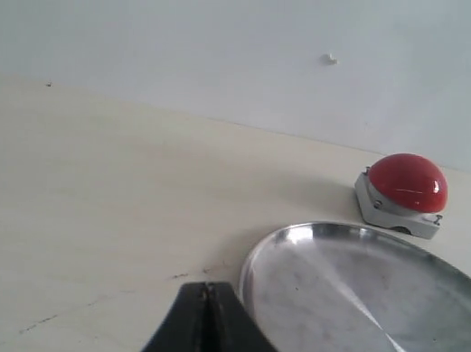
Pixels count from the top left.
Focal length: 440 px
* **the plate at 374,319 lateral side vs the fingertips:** right
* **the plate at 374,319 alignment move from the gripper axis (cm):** right by 14.6, then down by 16.4
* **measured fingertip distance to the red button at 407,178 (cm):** 44.5
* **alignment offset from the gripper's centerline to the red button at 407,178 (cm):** right by 22.5, then down by 8.4
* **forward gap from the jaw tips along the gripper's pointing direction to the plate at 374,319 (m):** 0.224
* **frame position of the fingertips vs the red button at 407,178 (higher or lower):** lower
